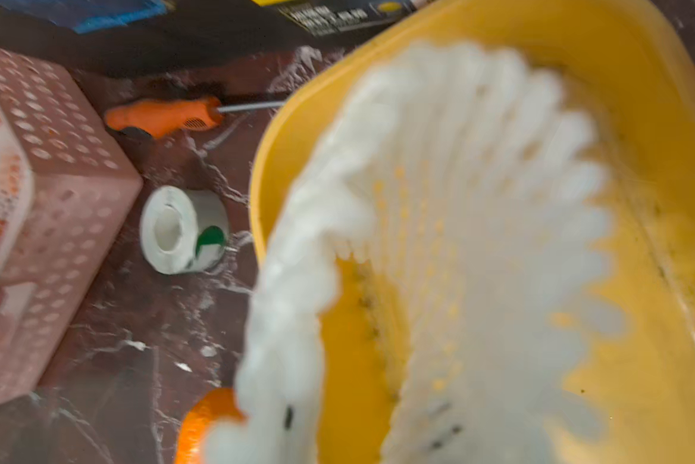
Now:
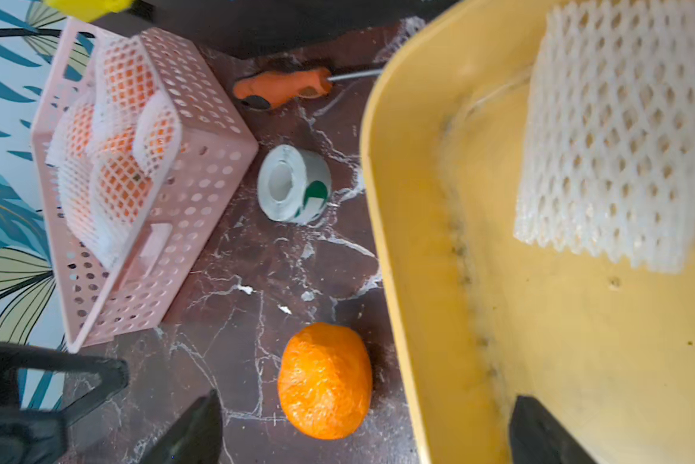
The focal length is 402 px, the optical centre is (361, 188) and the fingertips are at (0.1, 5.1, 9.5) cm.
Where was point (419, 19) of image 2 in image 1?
[313, 49]
